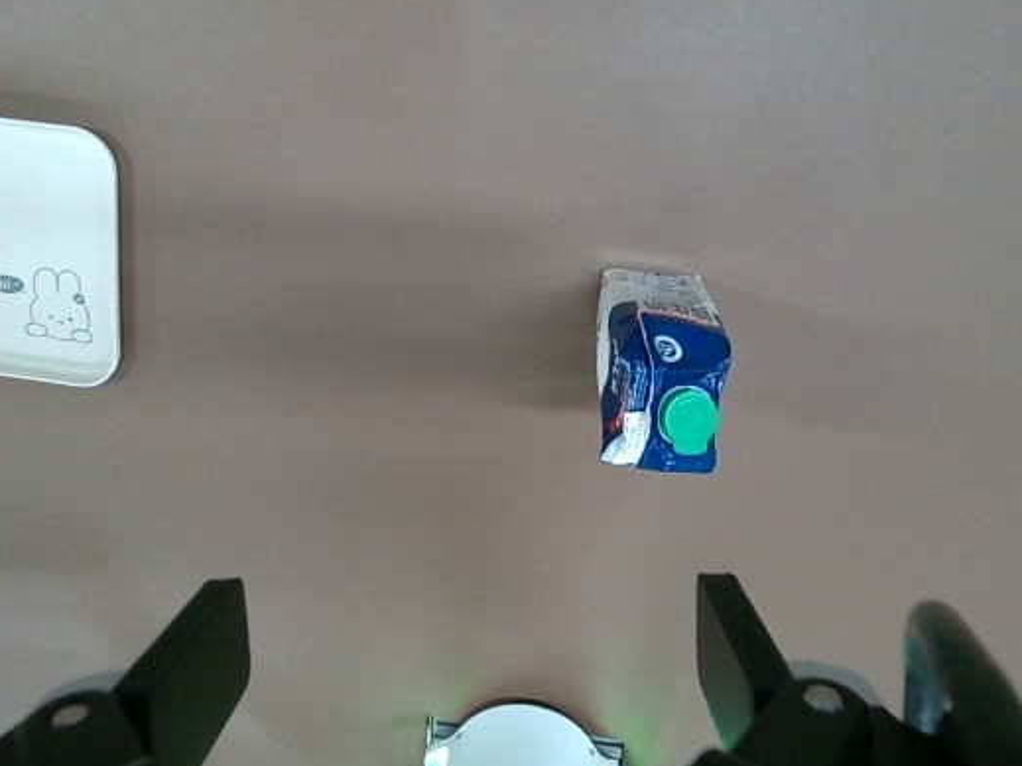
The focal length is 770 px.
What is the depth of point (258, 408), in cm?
65.8
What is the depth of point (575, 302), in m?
0.610
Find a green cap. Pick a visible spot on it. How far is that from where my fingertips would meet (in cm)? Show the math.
Where the fingertips would meet: at (472, 587), depth ≈ 16.4 cm
Green cap: at (686, 414), depth ≈ 41.6 cm
Forward = object depth - fingertip depth = 41.6 - 16.4 = 25.2 cm
Right of the fingertips ≈ 10.0 cm
Down from the fingertips ≈ -0.3 cm
Straight-line distance = sqrt(forward^2 + right^2 + down^2) = sqrt(25.2^2 + 10.0^2 + (-0.3)^2) = 27.1 cm
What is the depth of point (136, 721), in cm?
11.0
